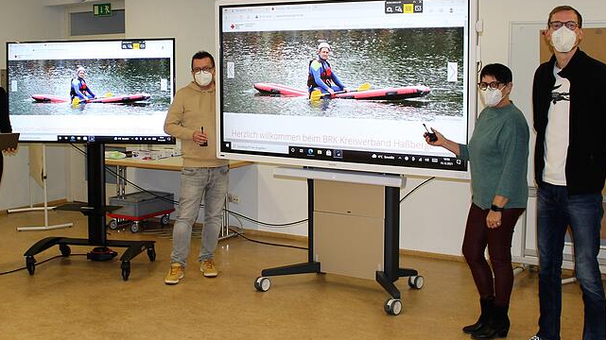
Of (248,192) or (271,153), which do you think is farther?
(248,192)

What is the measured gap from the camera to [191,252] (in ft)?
20.8

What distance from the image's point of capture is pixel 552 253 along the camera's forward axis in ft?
12.2

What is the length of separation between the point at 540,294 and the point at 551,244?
1.00 ft

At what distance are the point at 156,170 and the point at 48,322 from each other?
3540 millimetres

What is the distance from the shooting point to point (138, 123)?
5.57m

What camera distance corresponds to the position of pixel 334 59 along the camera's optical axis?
4.75m

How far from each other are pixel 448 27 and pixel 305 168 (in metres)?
1.41

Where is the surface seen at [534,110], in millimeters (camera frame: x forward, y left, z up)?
(3742, -1181, 306)

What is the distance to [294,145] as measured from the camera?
4.95m

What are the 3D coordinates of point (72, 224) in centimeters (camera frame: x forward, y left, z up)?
(754, 239, -56)

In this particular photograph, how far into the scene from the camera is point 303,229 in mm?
6830

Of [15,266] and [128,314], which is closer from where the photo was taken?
[128,314]

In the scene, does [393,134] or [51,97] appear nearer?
[393,134]

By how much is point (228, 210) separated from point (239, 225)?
0.19 m

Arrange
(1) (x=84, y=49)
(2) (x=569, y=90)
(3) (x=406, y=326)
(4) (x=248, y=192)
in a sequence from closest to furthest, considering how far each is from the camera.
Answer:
(2) (x=569, y=90) → (3) (x=406, y=326) → (1) (x=84, y=49) → (4) (x=248, y=192)

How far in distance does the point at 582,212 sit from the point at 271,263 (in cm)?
301

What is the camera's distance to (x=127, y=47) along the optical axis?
18.3 ft

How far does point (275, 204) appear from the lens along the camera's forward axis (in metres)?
7.01

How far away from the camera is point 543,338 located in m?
3.92

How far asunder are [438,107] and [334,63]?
0.77 metres

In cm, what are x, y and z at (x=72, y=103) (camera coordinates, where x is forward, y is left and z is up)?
(560, 178, 51)

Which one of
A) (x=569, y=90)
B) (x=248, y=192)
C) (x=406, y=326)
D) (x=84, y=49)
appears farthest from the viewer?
(x=248, y=192)
